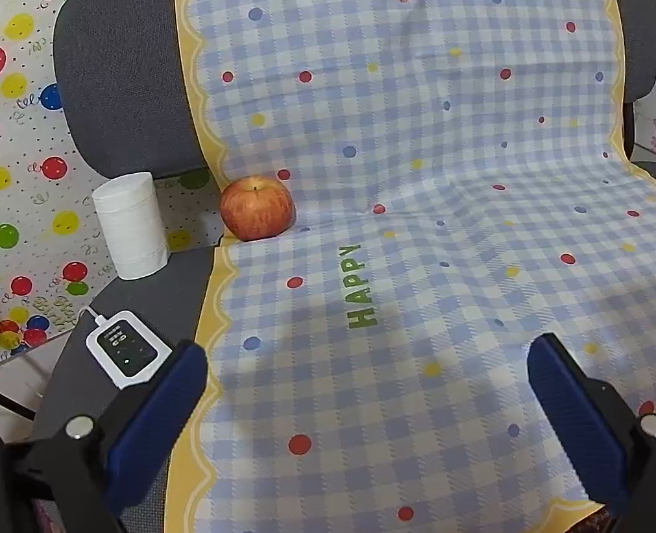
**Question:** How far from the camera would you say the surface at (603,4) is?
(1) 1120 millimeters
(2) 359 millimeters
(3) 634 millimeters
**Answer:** (2) 359 millimeters

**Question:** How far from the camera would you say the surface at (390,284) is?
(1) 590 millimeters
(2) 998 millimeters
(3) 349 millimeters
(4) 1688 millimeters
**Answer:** (3) 349 millimeters

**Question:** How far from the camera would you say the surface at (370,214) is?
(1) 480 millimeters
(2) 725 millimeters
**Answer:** (1) 480 millimeters

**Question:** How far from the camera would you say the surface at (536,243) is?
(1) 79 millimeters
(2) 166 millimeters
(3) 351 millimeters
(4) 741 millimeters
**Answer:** (3) 351 millimeters

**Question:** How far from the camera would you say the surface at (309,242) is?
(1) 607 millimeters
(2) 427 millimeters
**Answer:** (2) 427 millimeters

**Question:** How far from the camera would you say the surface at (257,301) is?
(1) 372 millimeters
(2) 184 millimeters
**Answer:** (1) 372 millimeters

